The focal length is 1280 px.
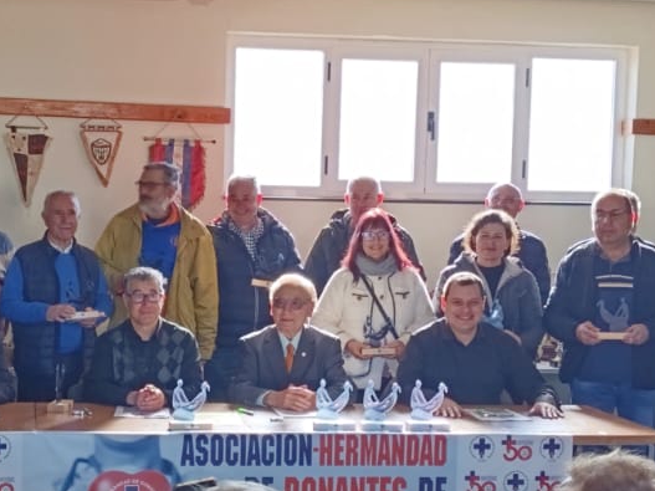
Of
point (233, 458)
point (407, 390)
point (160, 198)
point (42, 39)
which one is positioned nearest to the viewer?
point (233, 458)

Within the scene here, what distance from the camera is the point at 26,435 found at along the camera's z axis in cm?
398

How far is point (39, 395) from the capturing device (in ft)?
16.9

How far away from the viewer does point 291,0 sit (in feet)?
23.6

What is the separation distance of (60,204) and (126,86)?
181 centimetres

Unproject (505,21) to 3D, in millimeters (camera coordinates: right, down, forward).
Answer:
(1001, -1270, 7526)

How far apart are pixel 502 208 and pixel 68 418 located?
10.2 ft

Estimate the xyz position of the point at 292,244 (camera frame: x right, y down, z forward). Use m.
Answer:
(-0.17, 0.00, 6.20)

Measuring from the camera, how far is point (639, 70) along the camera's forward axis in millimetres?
7648

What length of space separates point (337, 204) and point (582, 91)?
163cm

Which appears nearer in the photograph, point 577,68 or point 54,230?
point 54,230

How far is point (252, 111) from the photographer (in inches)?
289

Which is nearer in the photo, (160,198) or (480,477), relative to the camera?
(480,477)

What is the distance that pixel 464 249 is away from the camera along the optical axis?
5.76 metres

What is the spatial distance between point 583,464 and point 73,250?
11.6ft

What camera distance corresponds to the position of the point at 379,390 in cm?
503

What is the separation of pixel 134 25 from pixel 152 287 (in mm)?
2681

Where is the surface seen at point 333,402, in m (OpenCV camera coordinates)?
(0.02, 0.56, 4.55)

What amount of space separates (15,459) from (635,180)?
472 cm

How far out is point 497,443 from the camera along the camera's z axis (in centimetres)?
424

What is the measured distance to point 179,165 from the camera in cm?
696

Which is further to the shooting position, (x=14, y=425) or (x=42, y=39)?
(x=42, y=39)

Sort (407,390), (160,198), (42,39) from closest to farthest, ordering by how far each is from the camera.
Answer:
(407,390) → (160,198) → (42,39)
